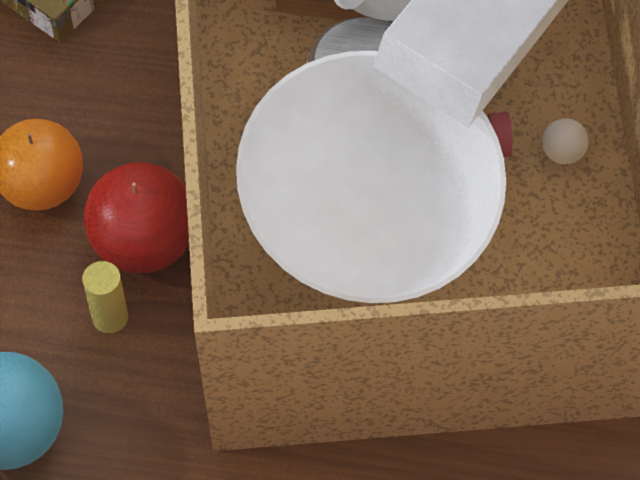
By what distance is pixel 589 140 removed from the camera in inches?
60.10

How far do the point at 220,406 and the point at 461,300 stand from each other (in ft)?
0.584

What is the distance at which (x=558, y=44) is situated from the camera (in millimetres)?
1565

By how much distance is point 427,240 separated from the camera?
4.553 feet

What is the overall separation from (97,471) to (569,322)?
32.4 cm

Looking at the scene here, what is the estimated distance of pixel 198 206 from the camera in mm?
1316

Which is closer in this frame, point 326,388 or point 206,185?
point 326,388

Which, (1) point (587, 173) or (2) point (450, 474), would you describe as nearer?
(2) point (450, 474)

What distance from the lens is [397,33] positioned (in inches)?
53.58

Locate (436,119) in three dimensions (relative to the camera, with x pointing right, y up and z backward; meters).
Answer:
(0.073, 0.076, -1.407)

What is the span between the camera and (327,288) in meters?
1.345

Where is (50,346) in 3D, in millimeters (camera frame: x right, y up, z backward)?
(-176, -69, -1464)

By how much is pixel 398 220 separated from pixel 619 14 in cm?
23.7

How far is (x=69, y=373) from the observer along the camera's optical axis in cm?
145.4

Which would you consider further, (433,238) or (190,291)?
(190,291)

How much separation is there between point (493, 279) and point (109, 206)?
256mm

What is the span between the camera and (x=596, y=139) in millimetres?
1527
